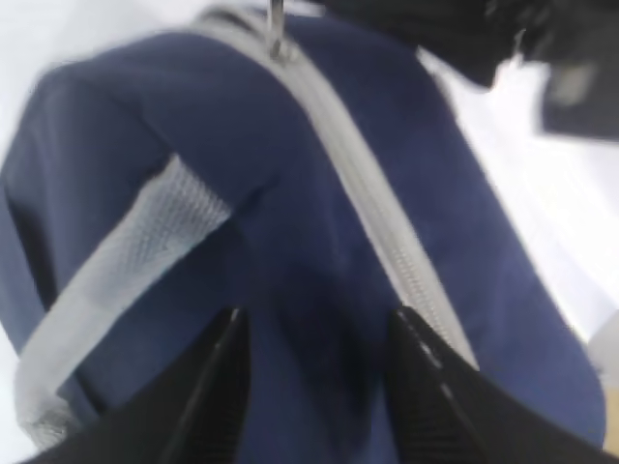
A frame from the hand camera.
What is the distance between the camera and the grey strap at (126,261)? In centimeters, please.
11.4 centimeters.

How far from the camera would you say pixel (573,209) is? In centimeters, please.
48.3 centimeters.

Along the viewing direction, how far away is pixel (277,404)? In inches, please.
4.7 inches.

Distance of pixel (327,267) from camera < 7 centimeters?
No.

